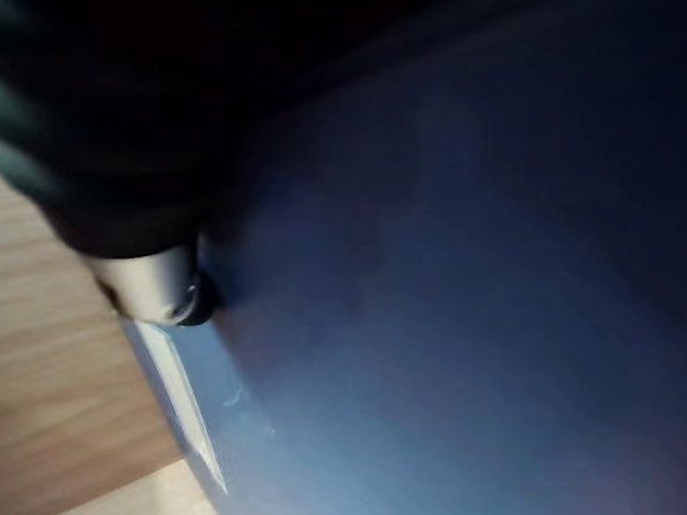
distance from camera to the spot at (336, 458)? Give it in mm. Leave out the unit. 88
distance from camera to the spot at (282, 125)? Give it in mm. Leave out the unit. 62
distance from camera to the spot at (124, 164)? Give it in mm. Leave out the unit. 60
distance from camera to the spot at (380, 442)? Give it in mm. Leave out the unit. 74
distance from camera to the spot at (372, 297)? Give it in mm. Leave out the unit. 61
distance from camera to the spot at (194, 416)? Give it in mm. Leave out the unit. 138
